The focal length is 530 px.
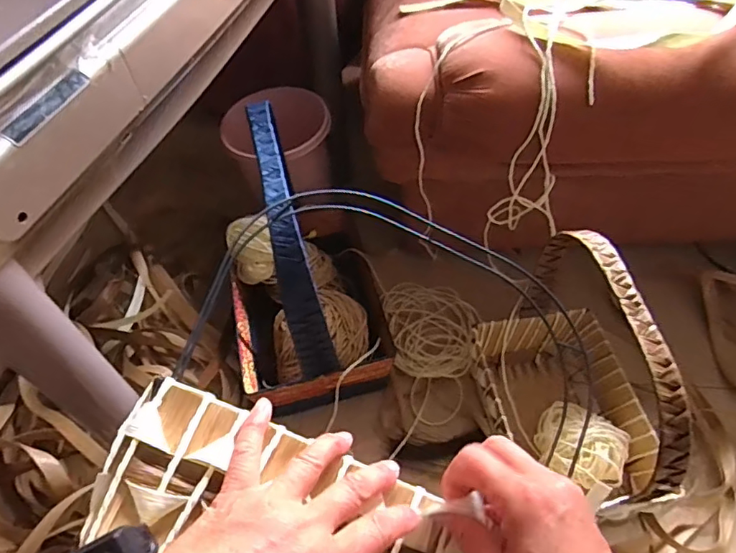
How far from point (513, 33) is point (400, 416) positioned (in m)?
0.691

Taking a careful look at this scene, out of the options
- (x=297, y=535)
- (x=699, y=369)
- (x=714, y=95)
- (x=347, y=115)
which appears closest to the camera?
(x=297, y=535)

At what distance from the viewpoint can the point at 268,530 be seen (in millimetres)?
258

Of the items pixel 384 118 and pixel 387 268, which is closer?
pixel 384 118

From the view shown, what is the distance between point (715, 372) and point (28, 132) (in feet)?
4.155

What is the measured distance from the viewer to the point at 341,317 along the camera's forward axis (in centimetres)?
100.5

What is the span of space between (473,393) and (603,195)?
521mm

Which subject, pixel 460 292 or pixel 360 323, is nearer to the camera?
pixel 360 323

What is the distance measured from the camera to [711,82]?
2.575 ft

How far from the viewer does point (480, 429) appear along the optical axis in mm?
1002

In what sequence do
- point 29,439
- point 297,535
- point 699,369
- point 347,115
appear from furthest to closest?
point 347,115 → point 699,369 → point 29,439 → point 297,535

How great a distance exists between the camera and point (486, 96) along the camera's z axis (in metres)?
0.795

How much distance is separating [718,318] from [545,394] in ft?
1.440

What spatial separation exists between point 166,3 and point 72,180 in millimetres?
232

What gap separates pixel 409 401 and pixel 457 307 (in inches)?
9.69

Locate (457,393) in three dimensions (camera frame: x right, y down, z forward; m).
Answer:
(0.174, 0.228, 1.038)

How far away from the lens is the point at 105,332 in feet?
3.497

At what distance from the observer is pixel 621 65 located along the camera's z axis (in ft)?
2.548

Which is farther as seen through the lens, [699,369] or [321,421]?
[699,369]

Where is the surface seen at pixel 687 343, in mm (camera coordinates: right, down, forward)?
(726, 152, 1210)

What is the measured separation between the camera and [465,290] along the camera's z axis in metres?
1.219

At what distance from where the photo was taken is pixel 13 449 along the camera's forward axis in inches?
37.85

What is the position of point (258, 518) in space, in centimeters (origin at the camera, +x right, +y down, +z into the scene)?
(-5.4, 11.9, 26.3)
